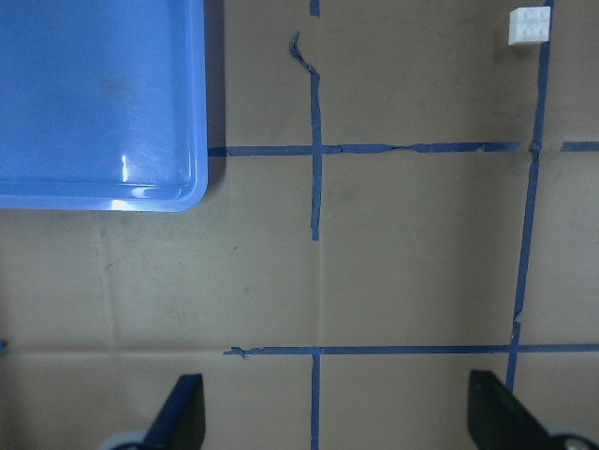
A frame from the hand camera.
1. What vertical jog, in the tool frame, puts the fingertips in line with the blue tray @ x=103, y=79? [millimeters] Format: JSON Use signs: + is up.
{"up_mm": 177}
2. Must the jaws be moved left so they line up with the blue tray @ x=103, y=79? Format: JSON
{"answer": true}
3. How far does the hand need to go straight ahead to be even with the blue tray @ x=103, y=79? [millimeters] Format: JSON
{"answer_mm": 319}
